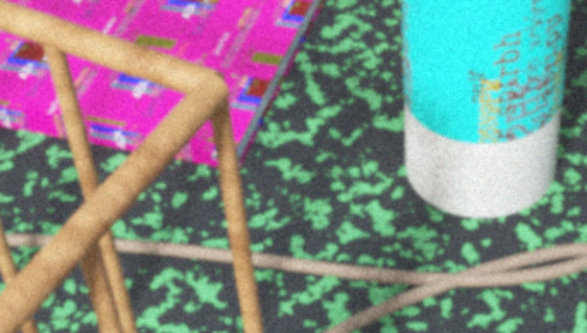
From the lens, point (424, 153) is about 19.7in away.
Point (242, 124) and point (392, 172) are 2.6in apart.
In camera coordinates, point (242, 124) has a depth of 21.2in.
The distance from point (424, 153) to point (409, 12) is 2.5in.
